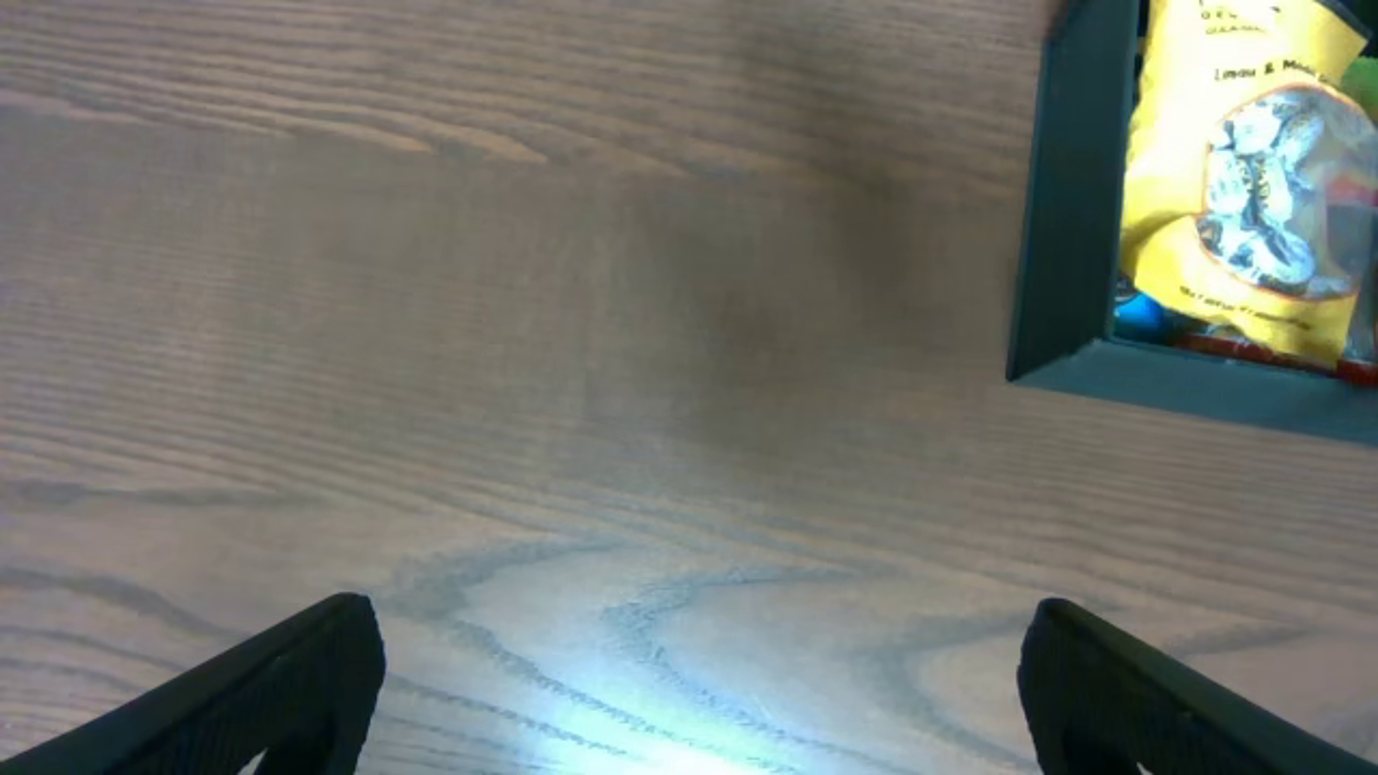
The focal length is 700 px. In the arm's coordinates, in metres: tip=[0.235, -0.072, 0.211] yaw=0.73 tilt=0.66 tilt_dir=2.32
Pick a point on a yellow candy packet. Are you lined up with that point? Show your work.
Yellow candy packet: pixel (1245, 130)
Spot straight below the gripper: (698, 566)
Error right in the picture ~ 0.207 m
Error up in the picture ~ 0.164 m
Picture right, in the arm's axes = (cos(yaw), sin(yaw)) = (cos(0.73), sin(0.73)) = (0.745, 0.667)
Picture up, in the arm's axes = (-sin(yaw), cos(yaw)) = (-0.667, 0.745)
Move = error right * picture right + error up * picture up = 0.207 * (0.745, 0.667) + 0.164 * (-0.667, 0.745) = (0.045, 0.260) m
New position = tip + move = (0.235, -0.072) + (0.045, 0.260) = (0.280, 0.188) m
Distance to move = sqrt(0.045**2 + 0.260**2) = 0.264 m
Lined up (within 0.02 m)? 0.264 >= 0.02, so no
